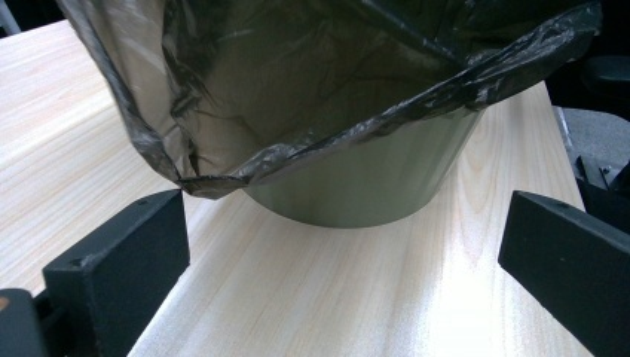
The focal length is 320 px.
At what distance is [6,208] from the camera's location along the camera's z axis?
19.3 cm

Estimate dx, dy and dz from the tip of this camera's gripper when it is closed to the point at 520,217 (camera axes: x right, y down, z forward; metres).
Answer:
(0.046, 0.003, -0.027)

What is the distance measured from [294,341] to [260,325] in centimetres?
1.8

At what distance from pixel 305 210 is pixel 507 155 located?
0.173 meters

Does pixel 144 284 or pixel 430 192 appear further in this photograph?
pixel 430 192

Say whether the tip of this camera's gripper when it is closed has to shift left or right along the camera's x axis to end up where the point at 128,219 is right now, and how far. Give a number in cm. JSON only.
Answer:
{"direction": "left", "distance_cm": 5.1}

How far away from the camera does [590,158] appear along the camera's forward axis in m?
1.352

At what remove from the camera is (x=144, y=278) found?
0.234 ft

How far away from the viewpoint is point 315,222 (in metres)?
0.191

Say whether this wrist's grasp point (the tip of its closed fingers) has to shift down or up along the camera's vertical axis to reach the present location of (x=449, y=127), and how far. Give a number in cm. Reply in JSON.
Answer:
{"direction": "up", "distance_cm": 3.1}

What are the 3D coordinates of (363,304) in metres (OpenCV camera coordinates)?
(0.024, 0.062, 0.159)

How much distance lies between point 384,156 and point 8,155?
0.862 feet

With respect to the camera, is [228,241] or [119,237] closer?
[119,237]

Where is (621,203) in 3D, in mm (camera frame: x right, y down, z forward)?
(327, 26, 341)

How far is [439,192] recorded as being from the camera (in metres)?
0.218

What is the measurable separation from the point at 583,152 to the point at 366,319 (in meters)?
1.780

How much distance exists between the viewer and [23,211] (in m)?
0.191

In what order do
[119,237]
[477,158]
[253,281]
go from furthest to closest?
[477,158], [253,281], [119,237]

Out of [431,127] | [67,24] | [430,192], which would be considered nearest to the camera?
[431,127]

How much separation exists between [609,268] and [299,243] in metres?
0.139

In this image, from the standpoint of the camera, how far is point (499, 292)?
16.5 cm

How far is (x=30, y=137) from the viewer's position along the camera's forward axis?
0.245 meters

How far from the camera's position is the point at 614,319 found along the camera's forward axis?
6.5 cm

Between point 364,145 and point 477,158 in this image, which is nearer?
point 364,145

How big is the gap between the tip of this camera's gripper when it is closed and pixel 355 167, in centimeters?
4.5

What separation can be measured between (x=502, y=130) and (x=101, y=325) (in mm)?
305

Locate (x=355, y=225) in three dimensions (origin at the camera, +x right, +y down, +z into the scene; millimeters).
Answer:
(24, 28, 191)
